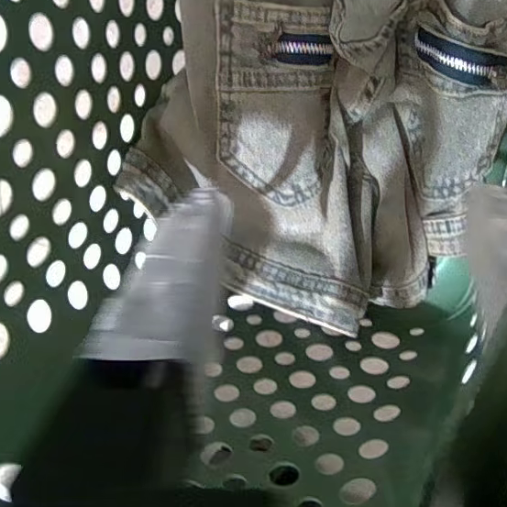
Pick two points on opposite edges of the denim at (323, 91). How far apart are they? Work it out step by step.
Physical size ≈ 20.4 cm
Endpoints: (186, 66), (503, 126)
Apparent size = √((503 − 186)² + (126 − 66)²) = 323 px
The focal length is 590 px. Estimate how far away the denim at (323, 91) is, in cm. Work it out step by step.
Depth = focal length × physical size / apparent size = 590 × 20.4 / 323 = 37.3 cm
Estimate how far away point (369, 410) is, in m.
0.354
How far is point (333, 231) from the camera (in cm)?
39.7
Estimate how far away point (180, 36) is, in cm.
38.2
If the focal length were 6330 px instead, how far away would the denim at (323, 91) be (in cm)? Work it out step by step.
Depth = focal length × physical size / apparent size = 6330 × 20.4 / 323 = 399.8 cm
